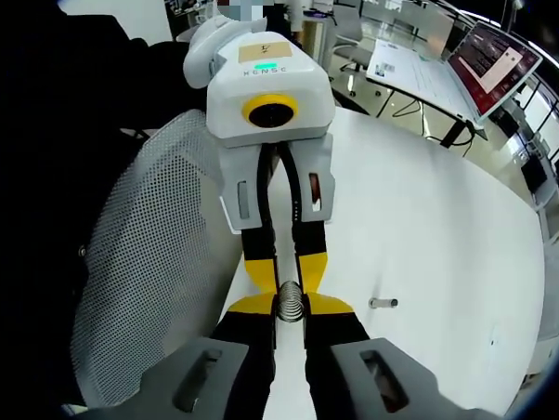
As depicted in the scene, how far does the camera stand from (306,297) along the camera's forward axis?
104mm

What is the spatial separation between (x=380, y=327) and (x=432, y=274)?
12.9cm

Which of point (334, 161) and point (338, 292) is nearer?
point (338, 292)

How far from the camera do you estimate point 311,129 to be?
112mm

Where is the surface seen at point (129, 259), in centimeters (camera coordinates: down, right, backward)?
(5.2, -15.6, -15.6)

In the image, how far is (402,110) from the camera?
1.656 m

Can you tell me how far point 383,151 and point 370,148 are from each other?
30 millimetres

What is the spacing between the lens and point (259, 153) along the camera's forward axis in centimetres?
13.1

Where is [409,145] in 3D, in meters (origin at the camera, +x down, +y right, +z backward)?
(-0.148, 0.296, -0.364)

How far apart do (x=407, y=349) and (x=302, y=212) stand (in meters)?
0.282

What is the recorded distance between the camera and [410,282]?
0.242 m

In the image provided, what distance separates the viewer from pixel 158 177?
17.7 cm

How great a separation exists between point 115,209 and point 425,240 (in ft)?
1.418

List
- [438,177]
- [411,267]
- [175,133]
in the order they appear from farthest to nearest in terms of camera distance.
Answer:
[438,177] → [411,267] → [175,133]

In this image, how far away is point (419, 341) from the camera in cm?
19.7

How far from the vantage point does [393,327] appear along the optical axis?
0.214m

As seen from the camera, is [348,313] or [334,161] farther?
[334,161]

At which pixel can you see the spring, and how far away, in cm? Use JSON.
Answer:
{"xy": [291, 303], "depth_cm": 10.7}
